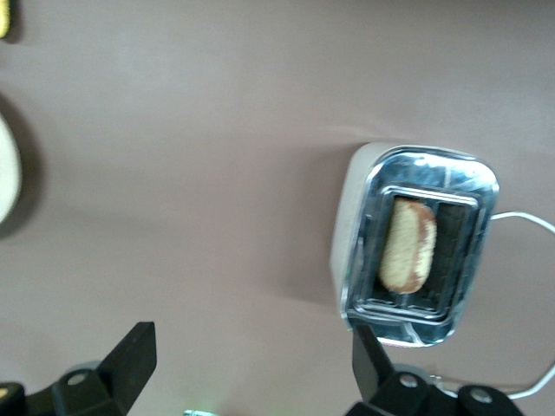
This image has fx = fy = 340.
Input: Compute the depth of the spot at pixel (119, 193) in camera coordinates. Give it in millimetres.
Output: about 593 mm
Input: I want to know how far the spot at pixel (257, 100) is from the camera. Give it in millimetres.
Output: about 542 mm
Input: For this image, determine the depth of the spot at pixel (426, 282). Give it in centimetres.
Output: about 44.0 cm
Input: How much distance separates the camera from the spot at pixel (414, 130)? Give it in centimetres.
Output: about 53.6 cm
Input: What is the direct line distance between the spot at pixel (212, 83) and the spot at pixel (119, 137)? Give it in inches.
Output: about 7.3 in
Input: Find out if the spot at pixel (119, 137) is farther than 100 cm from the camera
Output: no
